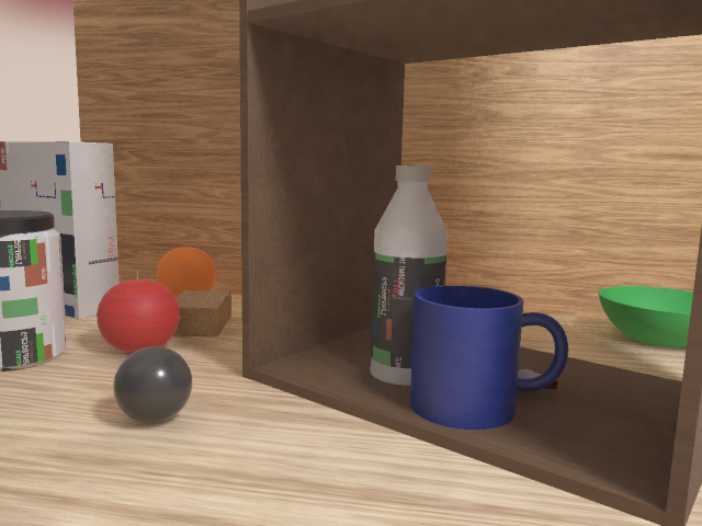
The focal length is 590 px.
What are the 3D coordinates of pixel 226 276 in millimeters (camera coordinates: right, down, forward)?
(-236, 26, 1116)

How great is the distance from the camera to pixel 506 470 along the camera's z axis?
1.269 feet

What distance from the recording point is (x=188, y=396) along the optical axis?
442 mm

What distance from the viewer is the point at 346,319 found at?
64.0 cm

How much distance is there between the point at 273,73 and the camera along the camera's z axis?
51.4 centimetres

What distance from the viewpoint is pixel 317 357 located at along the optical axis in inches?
22.52

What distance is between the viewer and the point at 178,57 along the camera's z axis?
1.063 meters

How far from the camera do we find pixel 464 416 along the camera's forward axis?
16.66 inches

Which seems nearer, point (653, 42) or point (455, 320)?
point (455, 320)

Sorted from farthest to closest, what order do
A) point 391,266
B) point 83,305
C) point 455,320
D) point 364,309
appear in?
point 83,305, point 364,309, point 391,266, point 455,320

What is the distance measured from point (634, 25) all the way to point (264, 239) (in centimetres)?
35.0

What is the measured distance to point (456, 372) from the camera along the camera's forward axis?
41.9cm

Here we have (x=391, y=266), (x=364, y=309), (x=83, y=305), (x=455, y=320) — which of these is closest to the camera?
(x=455, y=320)

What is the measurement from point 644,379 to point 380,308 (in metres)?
0.251

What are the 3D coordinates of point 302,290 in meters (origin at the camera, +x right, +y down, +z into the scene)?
(-0.048, 0.027, 0.578)

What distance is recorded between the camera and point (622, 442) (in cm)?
41.1

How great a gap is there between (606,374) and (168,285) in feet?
1.800

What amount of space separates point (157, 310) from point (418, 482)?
1.063ft

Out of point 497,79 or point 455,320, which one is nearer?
point 455,320

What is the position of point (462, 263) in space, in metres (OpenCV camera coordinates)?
(0.195, 0.001, 1.032)

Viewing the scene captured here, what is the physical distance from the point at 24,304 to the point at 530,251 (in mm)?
768

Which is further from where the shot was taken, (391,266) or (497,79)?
(497,79)

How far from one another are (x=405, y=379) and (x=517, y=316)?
0.413 ft
